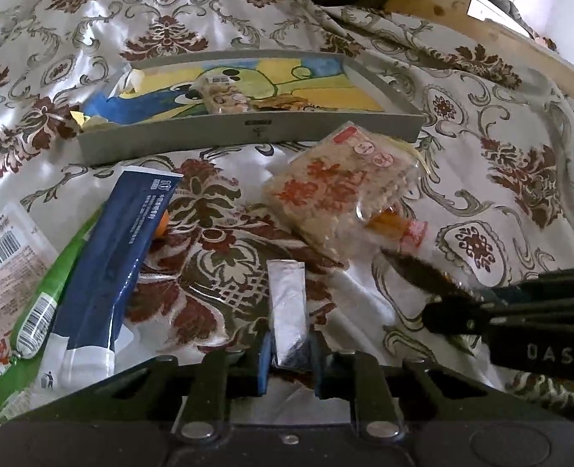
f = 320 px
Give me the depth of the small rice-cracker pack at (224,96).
roughly 29.0 cm
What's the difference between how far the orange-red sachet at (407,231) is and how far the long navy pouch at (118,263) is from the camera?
roughly 5.5 cm
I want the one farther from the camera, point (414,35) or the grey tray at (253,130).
point (414,35)
